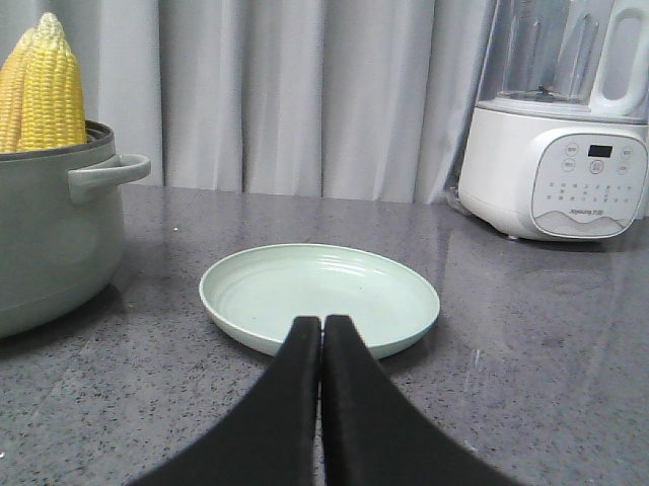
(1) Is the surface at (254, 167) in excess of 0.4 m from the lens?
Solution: yes
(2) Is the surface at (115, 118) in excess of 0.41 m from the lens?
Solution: yes
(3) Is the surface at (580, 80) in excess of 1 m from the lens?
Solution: no
